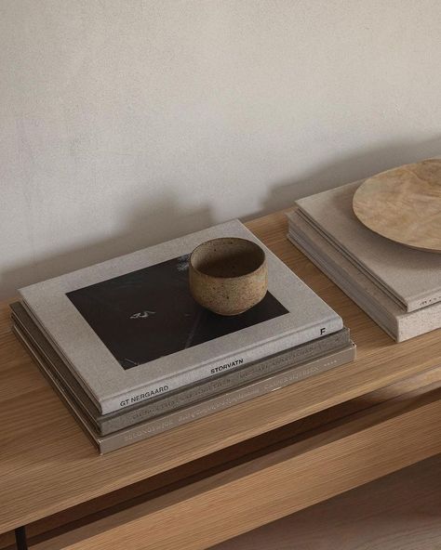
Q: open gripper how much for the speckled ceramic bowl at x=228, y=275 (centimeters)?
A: 8.4
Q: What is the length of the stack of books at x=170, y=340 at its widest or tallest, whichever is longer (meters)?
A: 0.345
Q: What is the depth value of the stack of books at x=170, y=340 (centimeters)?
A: 168.0
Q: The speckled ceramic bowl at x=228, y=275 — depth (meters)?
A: 1.735
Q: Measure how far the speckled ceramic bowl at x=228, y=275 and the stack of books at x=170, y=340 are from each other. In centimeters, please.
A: 10.8
